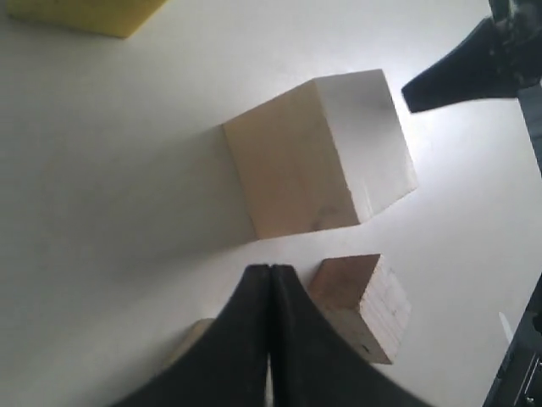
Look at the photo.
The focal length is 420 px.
Prompt: Would you mind estimating how wide the largest cube at (323,160) is?
Response: 4.1 inches

Prompt: If you measured from the camera, would the largest cube at (323,160) or the small cube at (356,292) be closer?
Response: the largest cube

